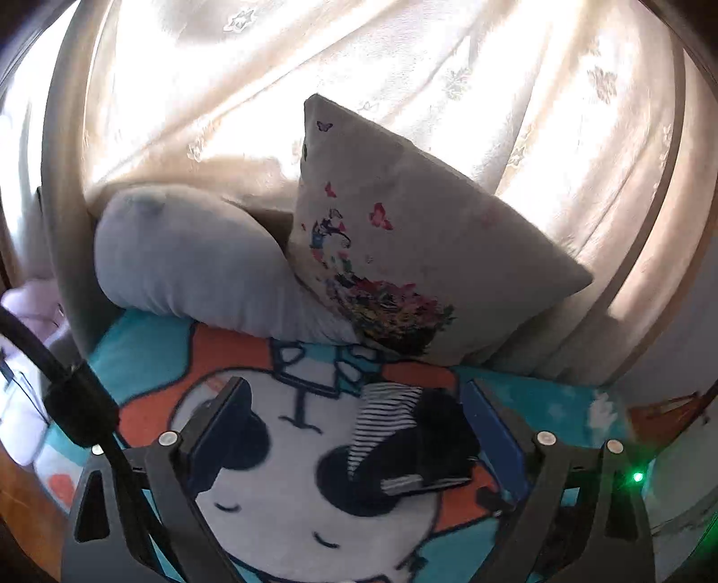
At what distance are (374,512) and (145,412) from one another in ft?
1.011

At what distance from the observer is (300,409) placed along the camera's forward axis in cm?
33.5

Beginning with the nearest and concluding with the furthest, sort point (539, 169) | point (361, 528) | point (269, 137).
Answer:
point (361, 528) → point (539, 169) → point (269, 137)

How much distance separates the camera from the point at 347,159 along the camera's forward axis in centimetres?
22.5

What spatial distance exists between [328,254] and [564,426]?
54.2cm

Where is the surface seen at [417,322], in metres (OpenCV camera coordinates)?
(0.073, 0.026, 0.329)

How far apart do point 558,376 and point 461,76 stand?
0.625 meters

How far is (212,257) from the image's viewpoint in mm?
295

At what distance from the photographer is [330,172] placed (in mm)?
236

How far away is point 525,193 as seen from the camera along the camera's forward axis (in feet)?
1.011

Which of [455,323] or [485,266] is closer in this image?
[485,266]

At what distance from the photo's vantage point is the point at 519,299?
0.282m

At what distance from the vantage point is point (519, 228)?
23.8 cm

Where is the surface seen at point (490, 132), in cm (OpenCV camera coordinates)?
(17.8, -22.5, 28.6)

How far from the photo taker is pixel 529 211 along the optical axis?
0.314 m

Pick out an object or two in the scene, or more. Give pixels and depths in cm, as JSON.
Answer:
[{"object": "plain grey pillow", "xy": [193, 265], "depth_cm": 29.1}]

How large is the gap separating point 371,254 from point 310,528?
1.001 ft

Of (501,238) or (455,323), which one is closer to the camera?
(501,238)
